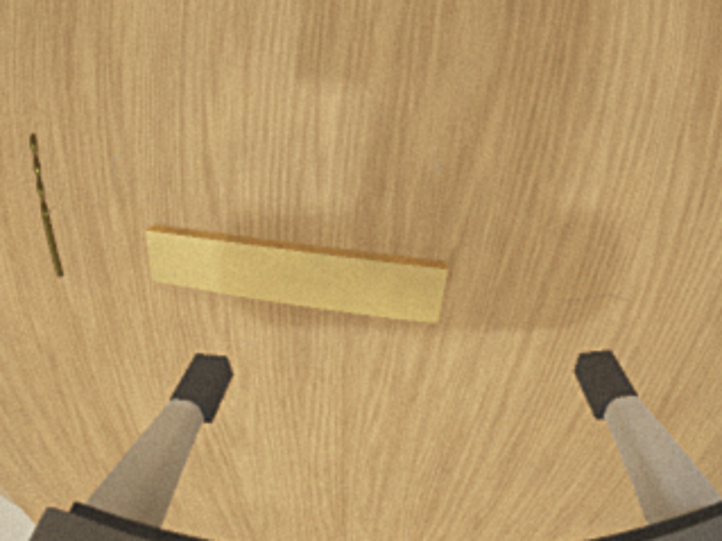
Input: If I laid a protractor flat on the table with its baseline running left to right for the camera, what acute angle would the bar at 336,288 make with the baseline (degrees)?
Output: 4
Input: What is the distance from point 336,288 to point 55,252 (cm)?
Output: 12.7
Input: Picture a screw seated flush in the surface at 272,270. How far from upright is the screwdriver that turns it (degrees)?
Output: 0
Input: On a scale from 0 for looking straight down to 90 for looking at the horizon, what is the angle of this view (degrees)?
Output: 29
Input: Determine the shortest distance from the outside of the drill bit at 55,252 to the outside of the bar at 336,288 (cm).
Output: 5.7
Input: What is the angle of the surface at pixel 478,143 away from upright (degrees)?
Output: 90
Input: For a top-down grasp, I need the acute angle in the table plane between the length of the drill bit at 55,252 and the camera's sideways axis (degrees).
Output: 88
